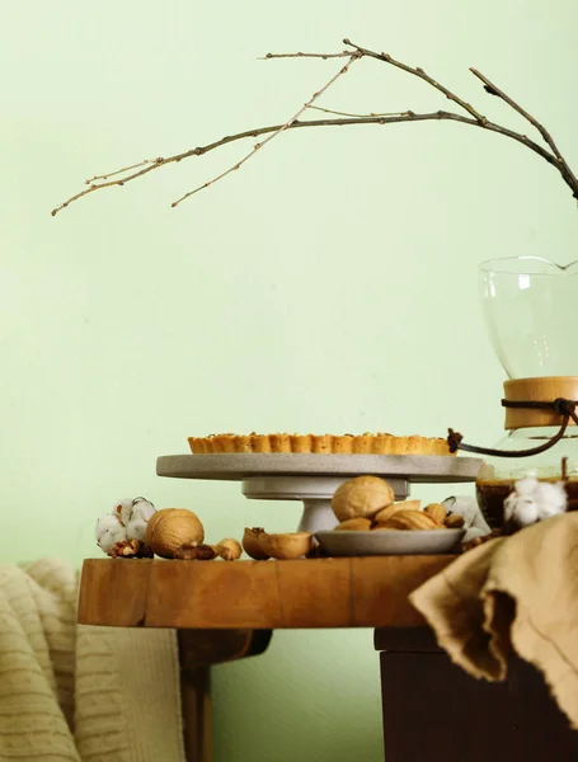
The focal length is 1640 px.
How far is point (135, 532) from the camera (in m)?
1.30
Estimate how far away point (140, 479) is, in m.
1.74
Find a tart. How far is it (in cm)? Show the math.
Position in the image: (320, 443)
Edges: (188, 441), (447, 446)
Size in pixels = sqrt((447 - 188)**2 + (446 - 441)**2) = 259 px
True size ~ 21.1 cm
Depth = focal length * true size / size in pixels = 1640 * 21.1 / 259 = 133.6 cm
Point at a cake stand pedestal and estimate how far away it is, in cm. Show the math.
Position in the image: (316, 476)
Edges: (156, 471), (477, 474)
Size in pixels = sqrt((477 - 156)**2 + (474 - 471)**2) = 321 px
True size ~ 25.4 cm
Depth = focal length * true size / size in pixels = 1640 * 25.4 / 321 = 129.8 cm
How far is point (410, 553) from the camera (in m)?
1.14
